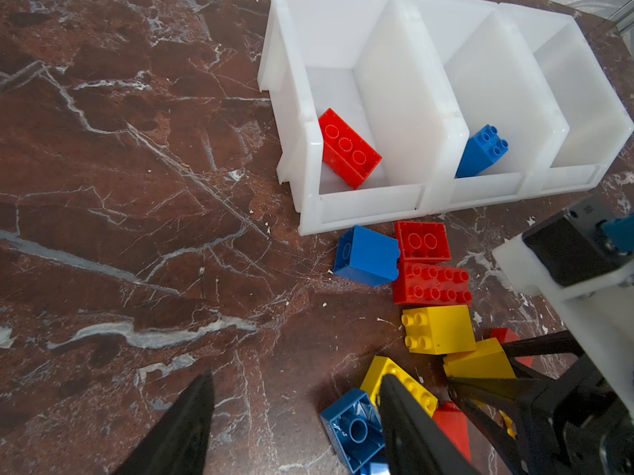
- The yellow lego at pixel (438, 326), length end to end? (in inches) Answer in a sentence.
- The real-world length of the yellow lego at pixel (438, 326) comes to approximately 1.9in.
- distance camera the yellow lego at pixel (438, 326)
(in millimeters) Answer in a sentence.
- Measured from the camera, the yellow lego at pixel (438, 326) is 215mm away.
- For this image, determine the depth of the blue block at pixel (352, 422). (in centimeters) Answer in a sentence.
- The range from the camera to the blue block at pixel (352, 422) is 18.7cm.
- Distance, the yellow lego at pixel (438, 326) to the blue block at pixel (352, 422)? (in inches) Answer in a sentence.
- distance from the yellow lego at pixel (438, 326) to the blue block at pixel (352, 422) is roughly 3.6in
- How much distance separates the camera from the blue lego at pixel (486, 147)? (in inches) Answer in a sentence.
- The camera sees the blue lego at pixel (486, 147) at a depth of 10.8in.
